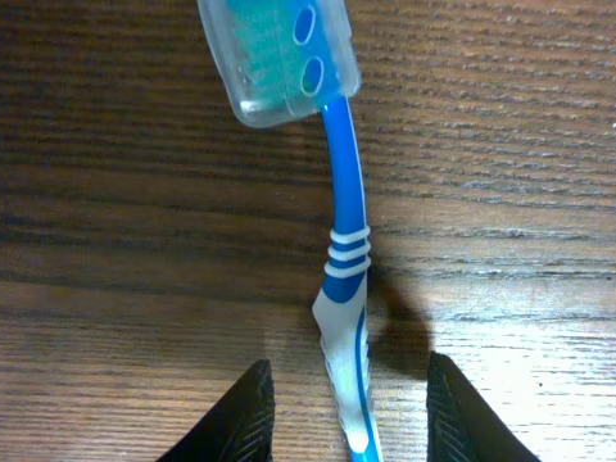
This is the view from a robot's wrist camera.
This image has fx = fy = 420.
Q1. Check whether the end effector's approach axis comes within 0.04 meters of the toothbrush seen at column 279, row 40.
A1. no

Q2. Estimate how much forward motion is left before the fingertips draw even with the toothbrush seen at column 279, row 40. Tell me briefly.
A2. Something like 0.008 meters.

